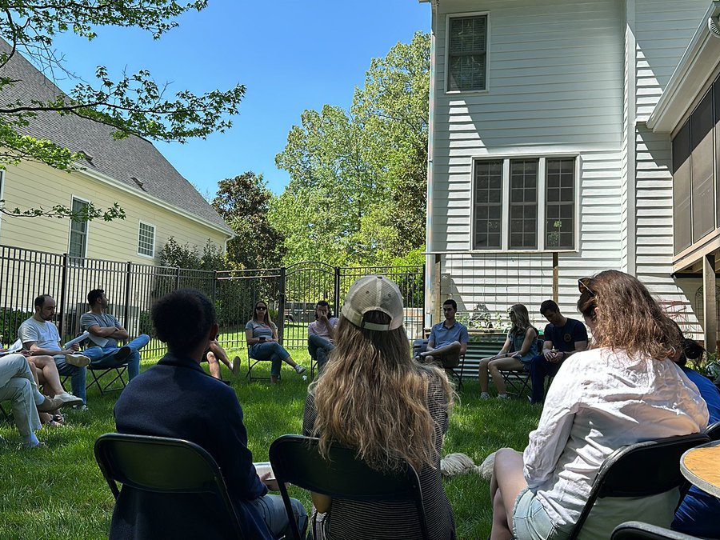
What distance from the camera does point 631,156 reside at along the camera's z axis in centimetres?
1178

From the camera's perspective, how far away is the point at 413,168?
30.1 metres

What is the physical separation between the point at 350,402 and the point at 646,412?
1.05 m

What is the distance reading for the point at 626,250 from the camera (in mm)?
11844

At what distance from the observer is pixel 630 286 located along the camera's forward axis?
98.2 inches

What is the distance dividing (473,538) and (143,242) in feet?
64.1

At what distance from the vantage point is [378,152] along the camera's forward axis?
3646 centimetres

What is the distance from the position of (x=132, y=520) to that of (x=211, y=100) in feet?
31.8

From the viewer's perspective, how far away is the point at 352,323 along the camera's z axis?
248 centimetres

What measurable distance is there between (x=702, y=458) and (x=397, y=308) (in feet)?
3.78

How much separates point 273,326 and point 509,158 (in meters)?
5.64

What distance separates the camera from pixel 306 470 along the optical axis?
7.50 feet

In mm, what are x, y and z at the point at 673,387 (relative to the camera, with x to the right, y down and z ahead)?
(1131, 425, 2334)

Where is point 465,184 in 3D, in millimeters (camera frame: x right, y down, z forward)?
(2057, -1675, 12662)

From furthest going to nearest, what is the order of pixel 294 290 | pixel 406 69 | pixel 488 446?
pixel 406 69
pixel 294 290
pixel 488 446

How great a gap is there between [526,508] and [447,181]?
10.6m

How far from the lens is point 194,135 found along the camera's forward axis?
37.1 feet

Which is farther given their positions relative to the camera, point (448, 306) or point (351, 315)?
point (448, 306)

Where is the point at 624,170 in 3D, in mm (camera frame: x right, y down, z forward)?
(4932, -1851, 12062)

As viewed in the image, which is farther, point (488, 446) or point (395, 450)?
point (488, 446)

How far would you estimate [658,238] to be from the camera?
1168 centimetres

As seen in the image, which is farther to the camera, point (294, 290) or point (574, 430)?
point (294, 290)

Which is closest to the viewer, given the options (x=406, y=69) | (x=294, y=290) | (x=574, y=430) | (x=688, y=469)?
(x=688, y=469)
